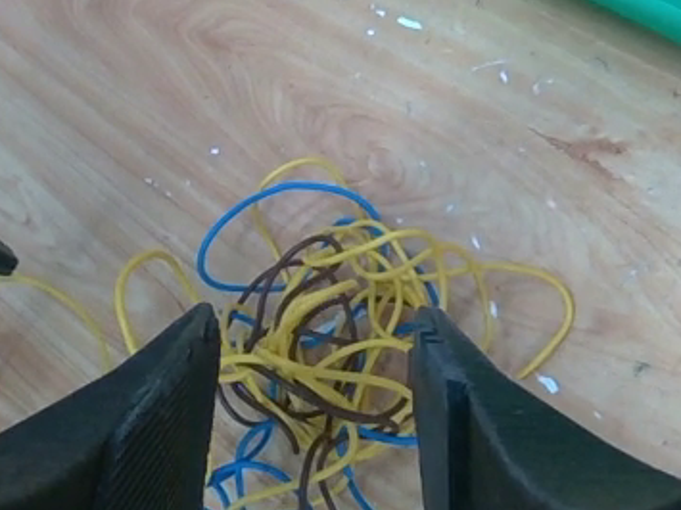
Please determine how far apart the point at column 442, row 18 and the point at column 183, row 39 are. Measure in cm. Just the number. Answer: 9.5
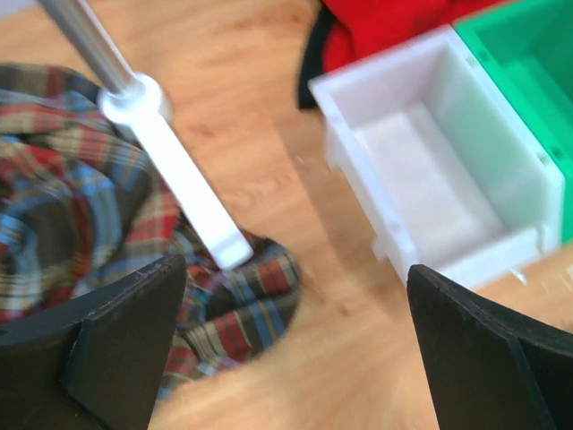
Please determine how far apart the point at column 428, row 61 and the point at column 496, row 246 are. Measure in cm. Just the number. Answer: 15.2
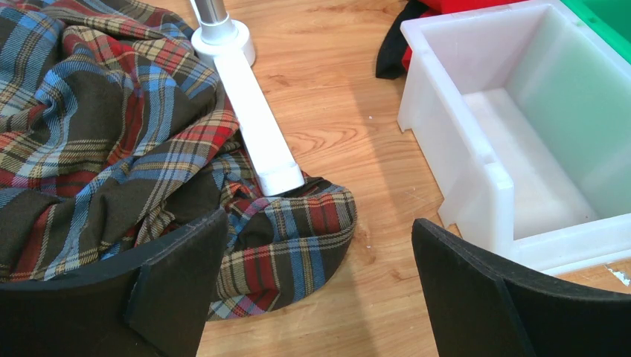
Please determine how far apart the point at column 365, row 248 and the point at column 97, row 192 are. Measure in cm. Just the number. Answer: 16.6
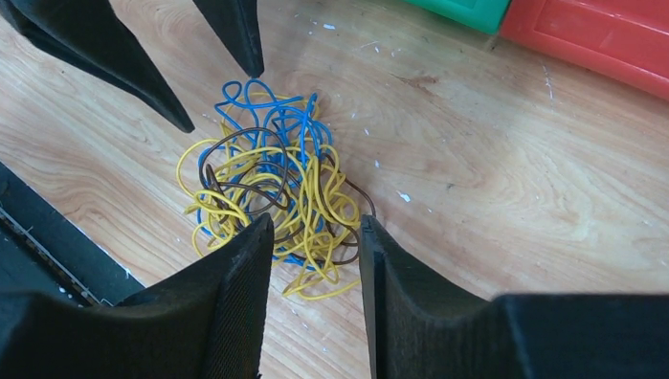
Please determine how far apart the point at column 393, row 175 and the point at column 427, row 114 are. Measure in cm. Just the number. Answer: 4.2
